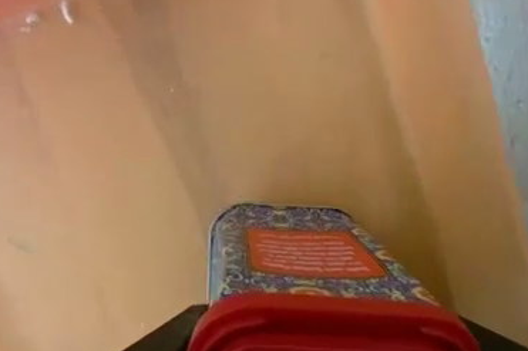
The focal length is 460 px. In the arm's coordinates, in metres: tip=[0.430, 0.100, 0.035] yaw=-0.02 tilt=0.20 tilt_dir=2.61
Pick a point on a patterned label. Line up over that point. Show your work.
Patterned label: pixel (310, 253)
Going straight down, the gripper lands at: (311, 321)
Error right in the image: about 0.000 m
Error up in the image: about 0.019 m
Image right, in the arm's axes = (cos(yaw), sin(yaw)) = (cos(-0.02), sin(-0.02)) = (1.000, -0.020)
Image up, in the arm's axes = (-sin(yaw), cos(yaw)) = (0.020, 1.000)
Move = error right * image right + error up * image up = 0.000 * (1.000, -0.020) + 0.019 * (0.020, 1.000) = (0.000, 0.019) m
New position = tip + move = (0.430, 0.100) + (0.000, 0.019) = (0.430, 0.119) m
Length of the move = sqrt(0.000^2 + 0.019^2) = 0.019 m
Lined up already (within 0.02 m)? 0.019 < 0.02, so yes
